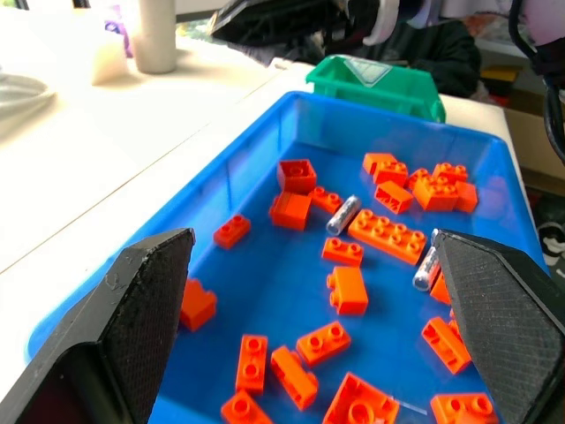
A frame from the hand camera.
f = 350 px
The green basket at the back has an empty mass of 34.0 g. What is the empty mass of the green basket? 34.0 g
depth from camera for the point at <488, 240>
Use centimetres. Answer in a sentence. The point at <488, 240> has a depth from the camera of 8.4 centimetres.
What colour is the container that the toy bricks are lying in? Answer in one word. Blue
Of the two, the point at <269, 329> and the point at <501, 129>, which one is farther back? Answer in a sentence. Comparing how far the point at <269, 329> and the point at <501, 129> are from the camera, the farther is the point at <501, 129>.
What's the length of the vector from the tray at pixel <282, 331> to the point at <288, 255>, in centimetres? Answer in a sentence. The distance from the tray at pixel <282, 331> to the point at <288, 255> is 6.7 centimetres.
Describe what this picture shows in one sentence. A gripper with two dark fingers is held over a blue tray of scattered orange-red toy bricks and a couple of silvery cylinders, with a green basket behind it.
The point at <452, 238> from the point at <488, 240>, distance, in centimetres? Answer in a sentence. The distance separating the point at <452, 238> and the point at <488, 240> is roughly 0.9 centimetres.
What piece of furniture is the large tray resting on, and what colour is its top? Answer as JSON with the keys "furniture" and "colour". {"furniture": "table", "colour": "white"}
